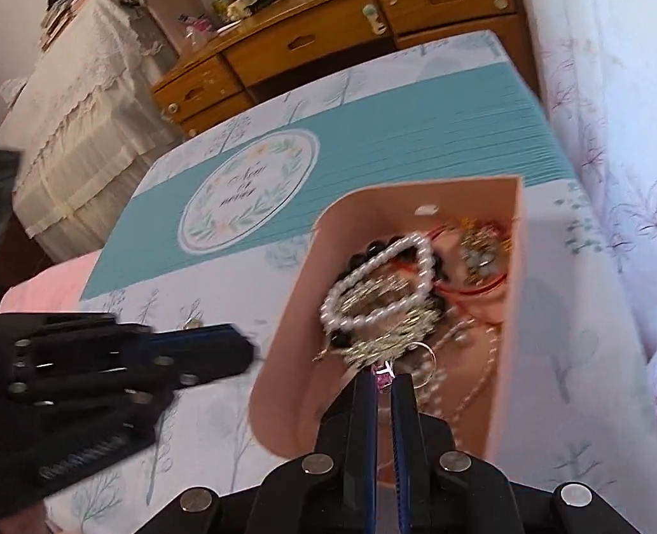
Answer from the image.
camera depth of the surface at <556, 430>: 153 millimetres.
more distant: the surface at <395, 56> or the surface at <545, 214>: The surface at <395, 56>.
shallower of the surface at <420, 480> and the surface at <184, 213>: The surface at <420, 480>.
